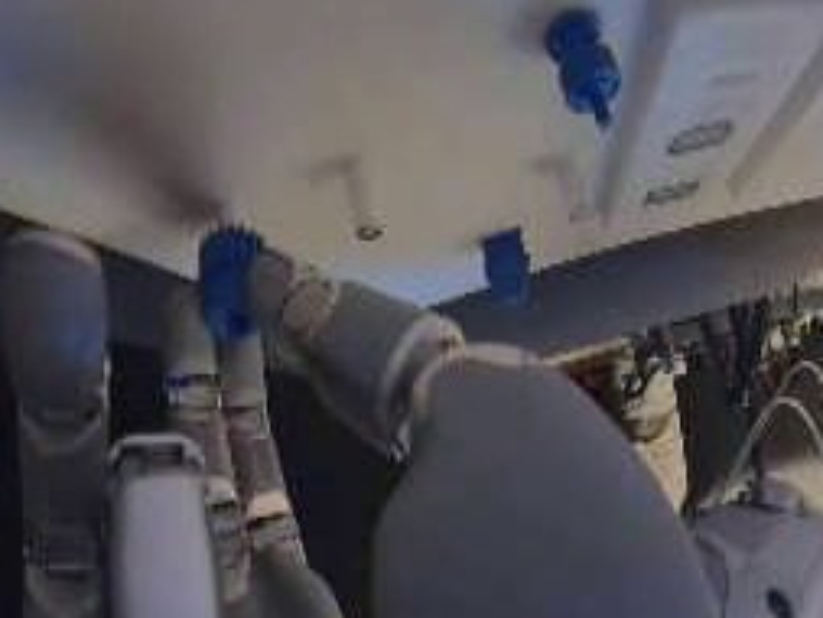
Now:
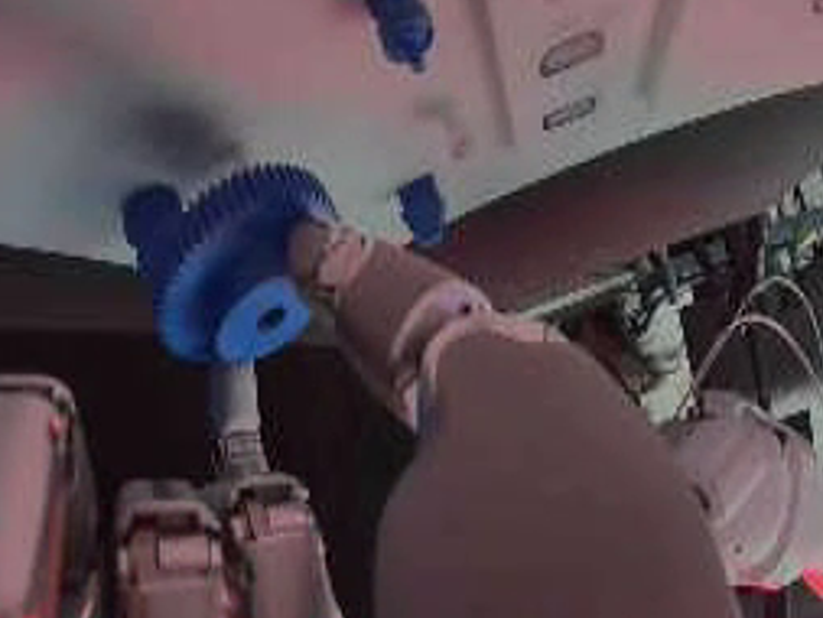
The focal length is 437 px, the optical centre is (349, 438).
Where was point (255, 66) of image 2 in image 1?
[415, 76]
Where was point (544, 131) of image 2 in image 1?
[643, 205]
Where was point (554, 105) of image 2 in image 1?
[663, 183]
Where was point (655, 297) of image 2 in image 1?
[651, 364]
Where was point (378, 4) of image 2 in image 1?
[562, 48]
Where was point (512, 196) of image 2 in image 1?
[579, 262]
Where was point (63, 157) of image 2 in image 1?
[156, 128]
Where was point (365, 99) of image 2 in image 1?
[501, 142]
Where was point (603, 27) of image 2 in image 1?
[736, 120]
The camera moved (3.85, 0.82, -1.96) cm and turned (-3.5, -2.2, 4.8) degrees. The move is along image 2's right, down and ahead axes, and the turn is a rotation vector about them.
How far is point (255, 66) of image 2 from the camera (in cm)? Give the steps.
In image 1: (415, 76)
Lens distortion: too large to triangulate
Depth by eye ~ 10.2 cm
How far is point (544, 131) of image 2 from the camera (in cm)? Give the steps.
In image 1: (643, 205)
Lens distortion: too large to triangulate
Depth by eye ~ 16.3 cm
